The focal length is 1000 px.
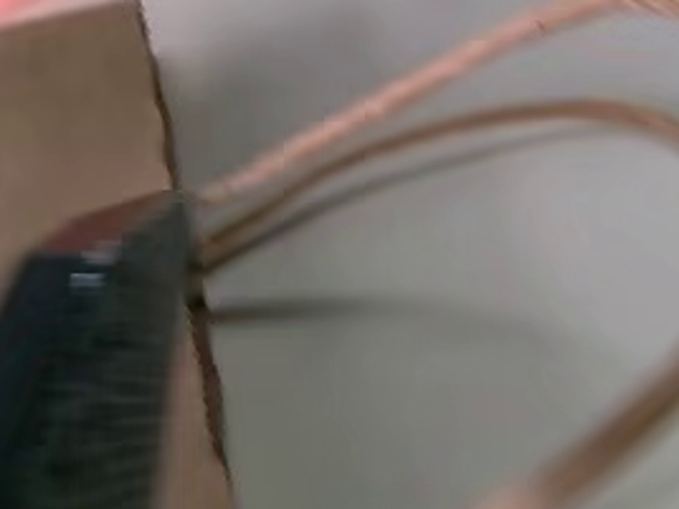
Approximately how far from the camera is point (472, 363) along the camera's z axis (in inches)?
6.38

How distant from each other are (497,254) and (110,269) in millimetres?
100

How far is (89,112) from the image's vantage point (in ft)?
0.646

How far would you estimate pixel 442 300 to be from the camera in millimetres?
170

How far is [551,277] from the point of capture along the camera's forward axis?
0.163 metres

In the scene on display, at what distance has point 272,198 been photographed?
0.645ft

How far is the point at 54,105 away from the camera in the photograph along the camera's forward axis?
199 mm

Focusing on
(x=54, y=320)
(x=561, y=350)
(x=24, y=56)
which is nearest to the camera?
(x=54, y=320)

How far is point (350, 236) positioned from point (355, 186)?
11 millimetres

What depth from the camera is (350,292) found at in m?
0.179

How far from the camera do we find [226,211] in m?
0.201

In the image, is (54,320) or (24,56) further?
(24,56)

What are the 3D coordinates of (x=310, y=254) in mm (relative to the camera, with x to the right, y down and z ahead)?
(-5, 0, 187)

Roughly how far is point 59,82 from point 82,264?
0.133 metres

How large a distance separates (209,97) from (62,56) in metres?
0.032

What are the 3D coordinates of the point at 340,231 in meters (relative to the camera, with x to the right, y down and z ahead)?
(0.000, -0.004, 0.186)

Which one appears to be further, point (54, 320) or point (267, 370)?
point (267, 370)

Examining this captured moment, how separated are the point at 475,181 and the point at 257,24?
2.90 inches

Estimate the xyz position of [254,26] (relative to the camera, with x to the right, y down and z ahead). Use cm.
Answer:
(-1.9, -5.2, 22.4)

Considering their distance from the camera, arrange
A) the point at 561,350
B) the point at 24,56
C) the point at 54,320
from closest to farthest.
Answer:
the point at 54,320 < the point at 561,350 < the point at 24,56

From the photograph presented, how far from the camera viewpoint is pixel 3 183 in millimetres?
190
